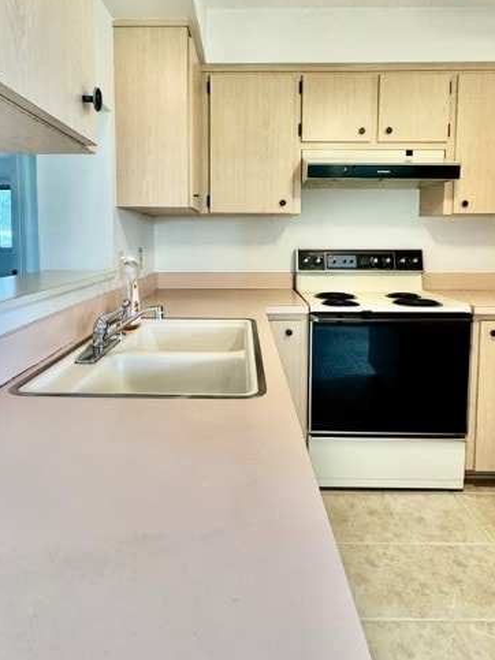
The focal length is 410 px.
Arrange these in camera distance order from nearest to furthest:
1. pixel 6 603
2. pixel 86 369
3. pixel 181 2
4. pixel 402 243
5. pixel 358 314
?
pixel 6 603, pixel 86 369, pixel 181 2, pixel 358 314, pixel 402 243

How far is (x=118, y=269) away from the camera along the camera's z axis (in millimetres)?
1751

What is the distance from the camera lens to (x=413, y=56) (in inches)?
81.2

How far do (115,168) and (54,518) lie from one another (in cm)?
150

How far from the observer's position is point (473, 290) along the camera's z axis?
2.55m

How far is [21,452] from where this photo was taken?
689mm

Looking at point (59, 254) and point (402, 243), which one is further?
point (402, 243)

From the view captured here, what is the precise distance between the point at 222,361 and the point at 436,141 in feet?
5.85

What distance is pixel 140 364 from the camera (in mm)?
1287

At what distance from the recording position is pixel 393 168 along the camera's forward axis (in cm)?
197

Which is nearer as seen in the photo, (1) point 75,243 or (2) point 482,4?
(1) point 75,243

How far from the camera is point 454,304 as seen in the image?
210cm

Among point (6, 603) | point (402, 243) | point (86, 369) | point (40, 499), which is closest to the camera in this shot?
point (6, 603)

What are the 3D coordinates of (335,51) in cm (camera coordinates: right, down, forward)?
(49, -156, 206)

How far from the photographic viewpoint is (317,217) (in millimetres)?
2466

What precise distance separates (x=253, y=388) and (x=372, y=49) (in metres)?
2.11

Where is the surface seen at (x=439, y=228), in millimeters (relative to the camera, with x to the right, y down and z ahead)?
(1182, -650, 2488)

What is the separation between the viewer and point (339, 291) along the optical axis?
2.44m

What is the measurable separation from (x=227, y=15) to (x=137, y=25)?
0.72 metres

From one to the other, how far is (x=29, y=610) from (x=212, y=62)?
7.80 feet

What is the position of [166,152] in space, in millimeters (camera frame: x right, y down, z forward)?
(-365, -803, 1703)

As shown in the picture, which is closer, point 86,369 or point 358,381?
point 86,369

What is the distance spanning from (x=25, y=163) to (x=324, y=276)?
66.5 inches
